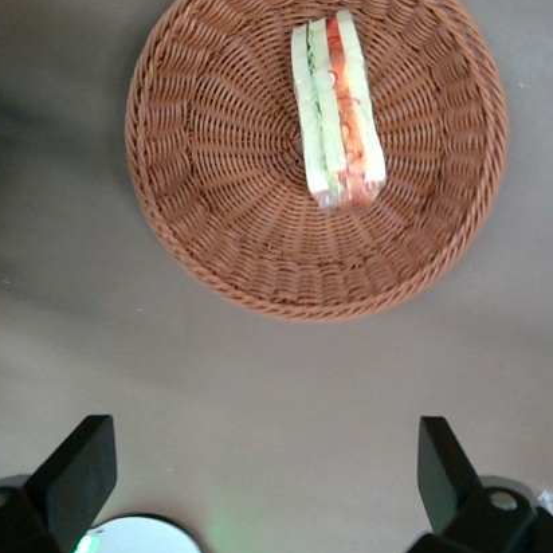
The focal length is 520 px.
> Quick one: in the hand's frame, is the sandwich up or down from the tool line, and how far? Measure in mm. No need to be exact.
up: 118 mm
> How far away along the pointing direction is the round reddish-brown basket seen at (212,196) from the gripper fingertips? Measure in mm. No need to be exact.
314 mm
> Please tell me how far I should go up or down in the tool frame to center on the round reddish-brown basket. Measure in mm. No need to be exact.
up: 55 mm
> Robot self-check: advance 300 mm in gripper direction; still short of the sandwich? True or false?
false
> What is the lateral distance, with direction, from the gripper tips to the round reddish-brown basket? Measure in mm. No need to be exact.
left: 72 mm
